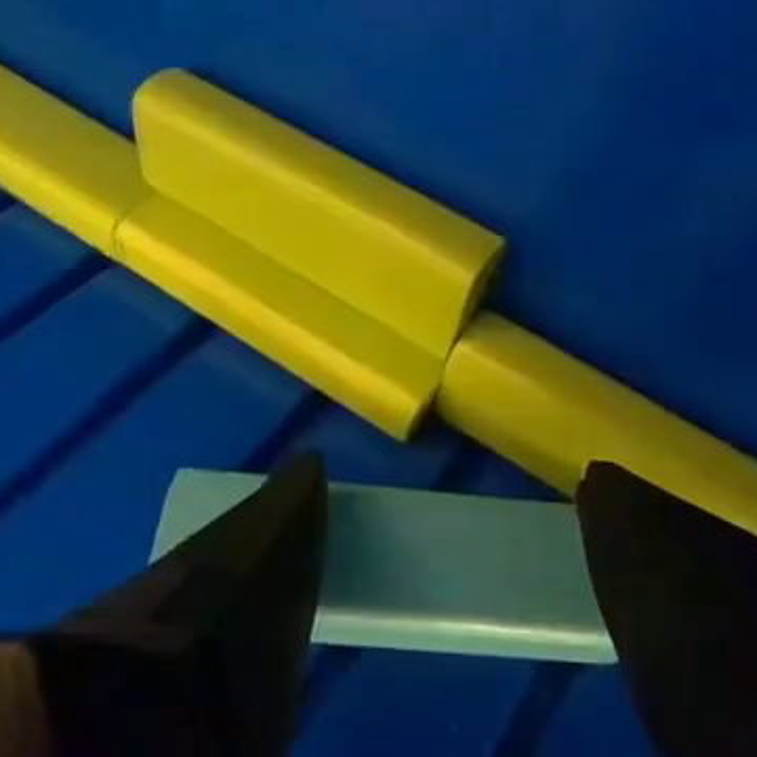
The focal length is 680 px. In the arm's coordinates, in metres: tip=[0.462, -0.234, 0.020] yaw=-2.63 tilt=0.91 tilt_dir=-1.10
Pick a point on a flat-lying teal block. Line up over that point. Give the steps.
Flat-lying teal block: pixel (427, 568)
Where the gripper would land: (456, 509)
Error right in the image: about -0.005 m
Error up in the image: about -0.010 m
Image right, in the arm's axes = (cos(yaw), sin(yaw)) = (cos(-2.63), sin(-2.63)) = (-0.872, -0.490)
Image up, in the arm's axes = (-sin(yaw), cos(yaw)) = (0.490, -0.872)
Move = error right * image right + error up * image up = -0.005 * (-0.872, -0.490) + (-0.010) * (0.490, -0.872) = (-0.001, 0.011) m
Goal = tip + move = (0.462, -0.234) + (-0.001, 0.011) = (0.461, -0.223) m
Distance to move = sqrt((-0.001)^2 + 0.011^2) = 0.011 m
Lined up to begin with (within 0.02 m)? 0.011 < 0.02, so yes
